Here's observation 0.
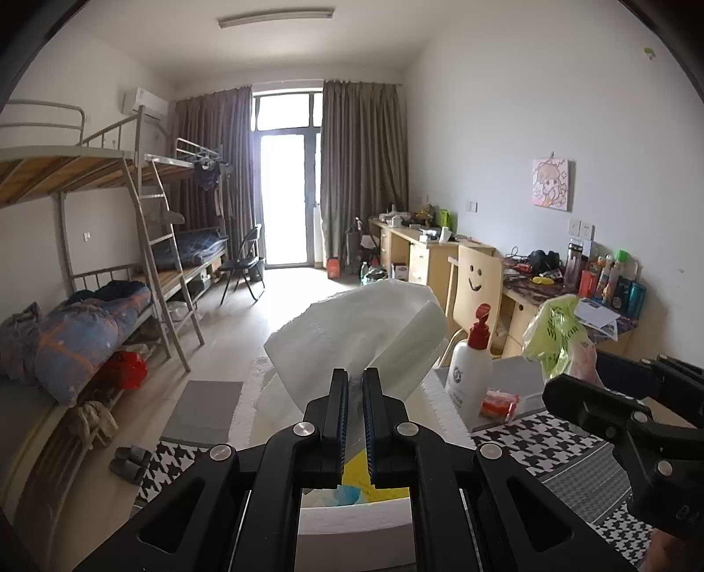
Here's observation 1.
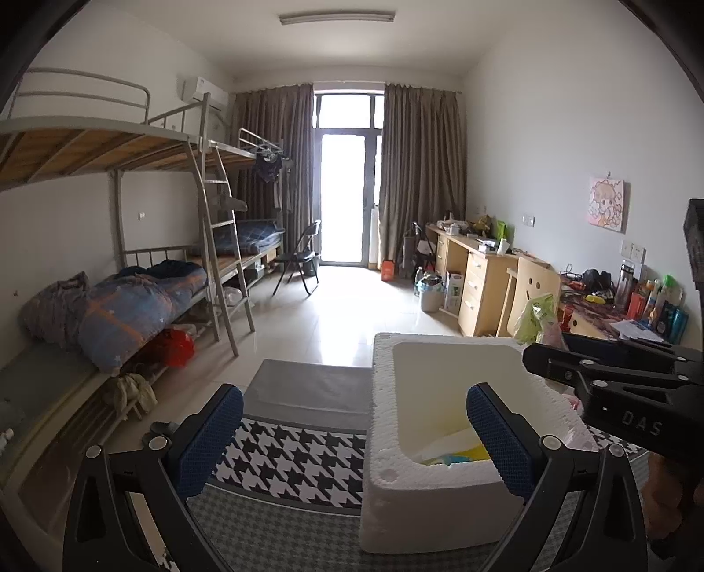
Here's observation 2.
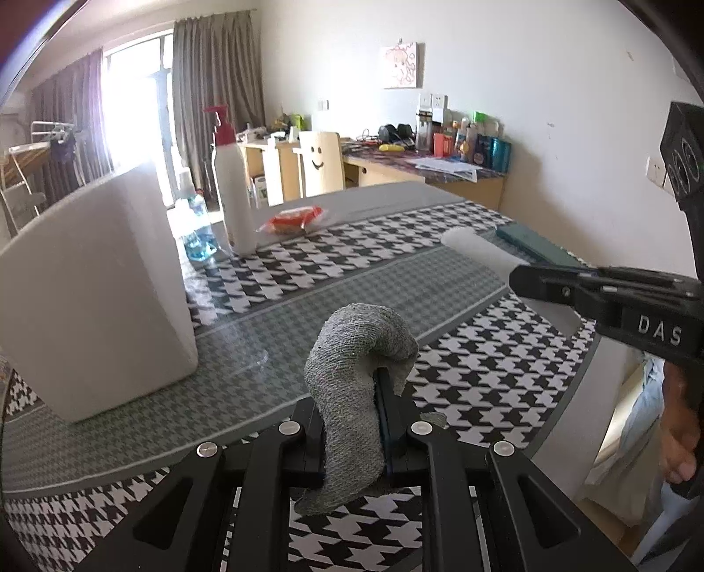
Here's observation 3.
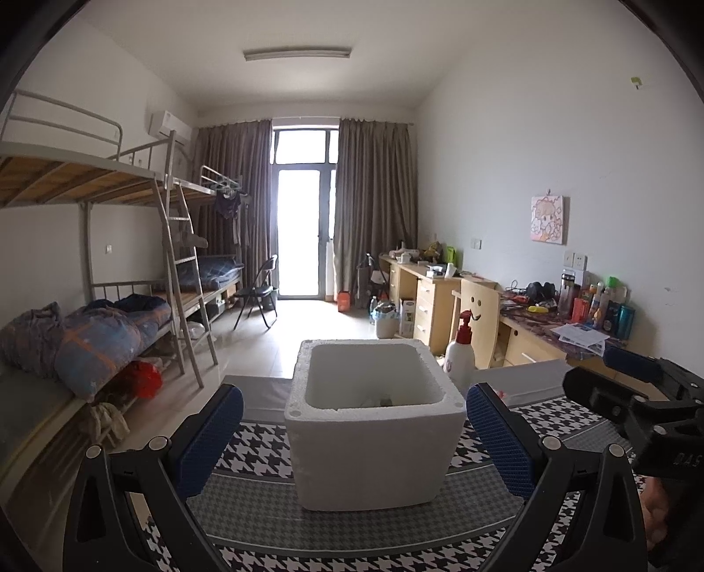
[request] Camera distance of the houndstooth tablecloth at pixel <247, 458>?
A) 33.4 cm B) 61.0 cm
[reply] A
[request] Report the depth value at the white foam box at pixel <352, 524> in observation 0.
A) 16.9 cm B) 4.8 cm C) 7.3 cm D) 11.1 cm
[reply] D
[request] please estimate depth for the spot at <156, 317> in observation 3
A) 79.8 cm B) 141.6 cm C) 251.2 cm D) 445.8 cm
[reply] B
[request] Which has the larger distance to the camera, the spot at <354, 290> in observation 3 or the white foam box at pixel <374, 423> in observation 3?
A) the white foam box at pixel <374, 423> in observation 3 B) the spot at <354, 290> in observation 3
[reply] B
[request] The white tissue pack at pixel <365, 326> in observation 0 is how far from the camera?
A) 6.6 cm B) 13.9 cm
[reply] B
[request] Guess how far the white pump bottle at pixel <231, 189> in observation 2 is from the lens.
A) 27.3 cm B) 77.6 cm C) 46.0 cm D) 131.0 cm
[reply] A
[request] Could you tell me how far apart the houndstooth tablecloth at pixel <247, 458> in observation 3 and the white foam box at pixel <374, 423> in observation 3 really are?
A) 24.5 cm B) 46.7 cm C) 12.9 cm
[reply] A
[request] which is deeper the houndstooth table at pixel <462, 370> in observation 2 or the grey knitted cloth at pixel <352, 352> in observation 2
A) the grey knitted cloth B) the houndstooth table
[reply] B
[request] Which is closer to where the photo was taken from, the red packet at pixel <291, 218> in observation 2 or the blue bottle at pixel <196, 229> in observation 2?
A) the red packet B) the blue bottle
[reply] B
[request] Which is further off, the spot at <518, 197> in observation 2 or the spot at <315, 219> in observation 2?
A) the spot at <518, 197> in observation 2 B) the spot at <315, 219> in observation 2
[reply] A
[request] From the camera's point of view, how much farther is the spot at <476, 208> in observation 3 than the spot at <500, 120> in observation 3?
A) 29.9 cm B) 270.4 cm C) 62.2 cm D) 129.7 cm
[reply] C
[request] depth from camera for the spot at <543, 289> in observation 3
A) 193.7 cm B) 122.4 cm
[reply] B
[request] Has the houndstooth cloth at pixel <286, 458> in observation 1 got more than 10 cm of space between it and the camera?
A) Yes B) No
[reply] A
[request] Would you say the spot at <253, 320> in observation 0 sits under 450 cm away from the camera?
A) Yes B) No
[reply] A
